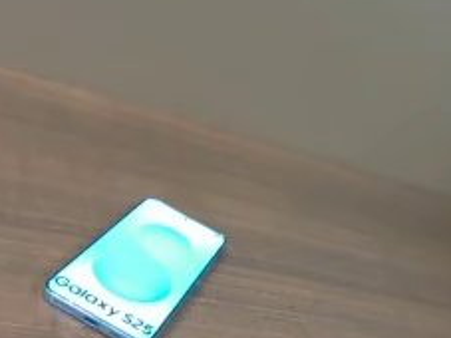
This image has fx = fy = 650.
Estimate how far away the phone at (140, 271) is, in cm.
42.1
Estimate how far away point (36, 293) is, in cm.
35.9
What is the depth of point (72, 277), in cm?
37.1
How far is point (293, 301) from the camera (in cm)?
46.4
